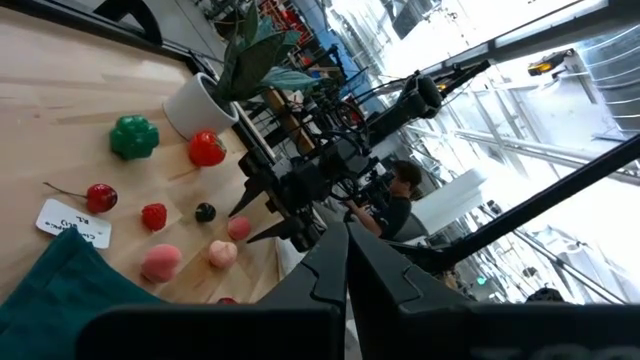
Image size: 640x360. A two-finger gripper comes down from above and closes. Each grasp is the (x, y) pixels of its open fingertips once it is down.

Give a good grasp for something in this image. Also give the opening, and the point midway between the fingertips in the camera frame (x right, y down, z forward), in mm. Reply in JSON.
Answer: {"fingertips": [[196, 240], [238, 273]], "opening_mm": 72, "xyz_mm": [-124, 89, 388]}

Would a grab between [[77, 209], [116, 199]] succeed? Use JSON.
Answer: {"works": true}

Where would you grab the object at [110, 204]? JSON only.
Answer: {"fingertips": [[62, 172], [126, 228]]}

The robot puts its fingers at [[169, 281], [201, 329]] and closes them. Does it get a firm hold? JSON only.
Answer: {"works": false, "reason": "finger_hits_object"}

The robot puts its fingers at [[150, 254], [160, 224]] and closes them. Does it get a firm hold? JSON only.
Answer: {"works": false, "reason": "finger_hits_object"}

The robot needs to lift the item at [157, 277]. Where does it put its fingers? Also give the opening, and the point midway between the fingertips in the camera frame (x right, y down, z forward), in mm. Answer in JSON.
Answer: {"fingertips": [[136, 244], [172, 291]], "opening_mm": 53, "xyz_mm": [-151, 77, 291]}

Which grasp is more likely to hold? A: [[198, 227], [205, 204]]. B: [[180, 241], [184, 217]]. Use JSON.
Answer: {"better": "A", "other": "misses"}

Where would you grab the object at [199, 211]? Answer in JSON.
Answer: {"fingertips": [[201, 230], [202, 200]]}

